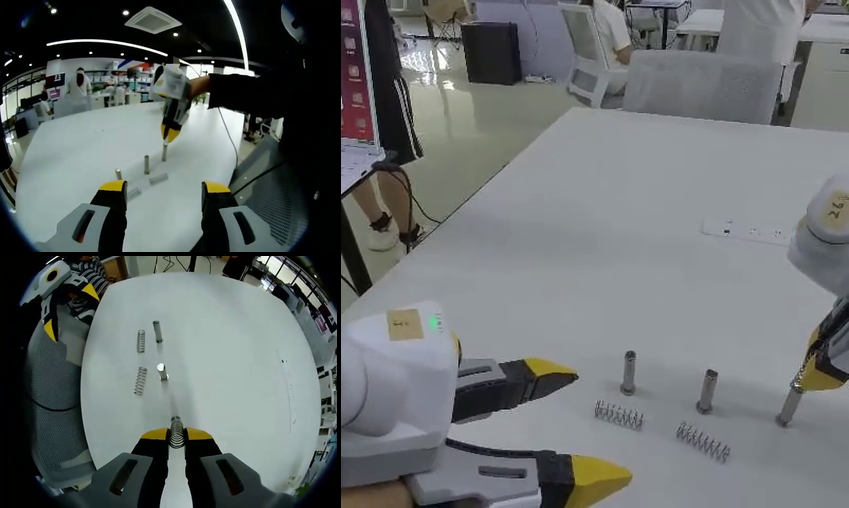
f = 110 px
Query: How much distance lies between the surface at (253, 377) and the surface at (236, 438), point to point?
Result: 14.2 centimetres
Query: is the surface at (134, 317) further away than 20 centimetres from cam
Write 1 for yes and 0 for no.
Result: 1
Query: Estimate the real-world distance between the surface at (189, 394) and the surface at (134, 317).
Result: 23.4 centimetres
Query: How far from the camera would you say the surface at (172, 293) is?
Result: 27.7 centimetres
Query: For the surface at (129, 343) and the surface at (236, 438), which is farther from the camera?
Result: The surface at (129, 343)
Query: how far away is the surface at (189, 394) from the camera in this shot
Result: 20.3 centimetres
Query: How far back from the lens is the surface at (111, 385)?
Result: 20.6 centimetres
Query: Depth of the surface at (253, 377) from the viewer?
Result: 21.3 centimetres
